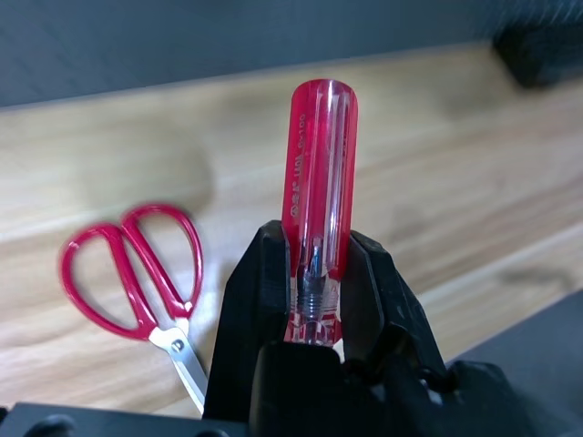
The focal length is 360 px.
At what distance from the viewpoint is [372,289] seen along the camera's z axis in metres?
0.10

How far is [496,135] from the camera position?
0.39 m

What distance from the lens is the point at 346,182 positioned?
0.403 ft

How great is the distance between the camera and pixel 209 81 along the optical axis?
31.3 centimetres

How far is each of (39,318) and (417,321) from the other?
252mm

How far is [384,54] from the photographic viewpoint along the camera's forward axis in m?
0.39

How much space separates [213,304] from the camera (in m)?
0.26

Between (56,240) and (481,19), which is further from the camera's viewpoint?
(481,19)

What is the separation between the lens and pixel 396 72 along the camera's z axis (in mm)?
391

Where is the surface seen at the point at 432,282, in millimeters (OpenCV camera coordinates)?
(121, 51, 298)

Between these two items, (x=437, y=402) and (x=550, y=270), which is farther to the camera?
(x=550, y=270)

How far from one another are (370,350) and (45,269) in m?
0.25

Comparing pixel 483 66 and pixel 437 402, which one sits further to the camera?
pixel 483 66

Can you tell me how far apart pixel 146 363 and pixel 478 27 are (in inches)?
19.05

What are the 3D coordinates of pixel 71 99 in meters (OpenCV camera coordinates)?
(-0.161, -0.091, 0.268)

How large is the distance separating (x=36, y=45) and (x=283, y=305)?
24.4cm

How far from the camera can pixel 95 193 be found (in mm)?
280
